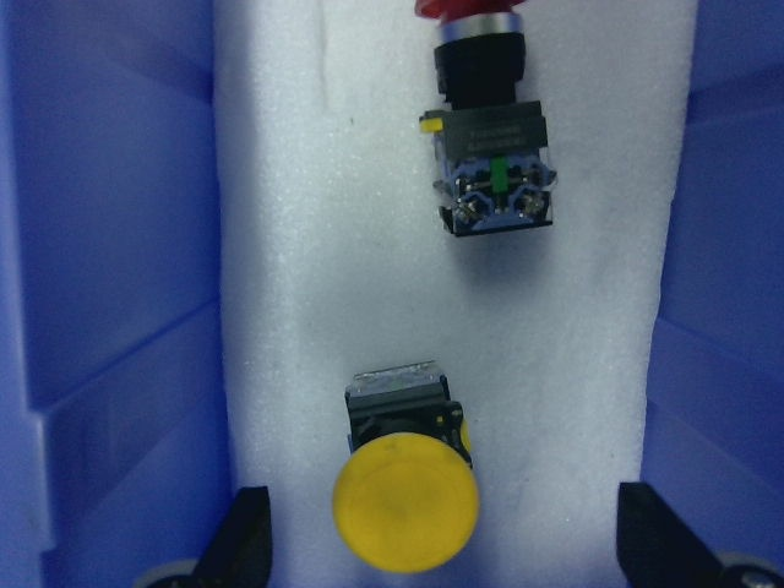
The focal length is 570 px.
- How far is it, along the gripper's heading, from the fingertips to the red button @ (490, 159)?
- 3 centimetres.
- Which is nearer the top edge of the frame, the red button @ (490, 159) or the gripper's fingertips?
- The red button @ (490, 159).
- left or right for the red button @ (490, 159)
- Right.
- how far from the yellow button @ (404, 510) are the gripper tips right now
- 2 centimetres.
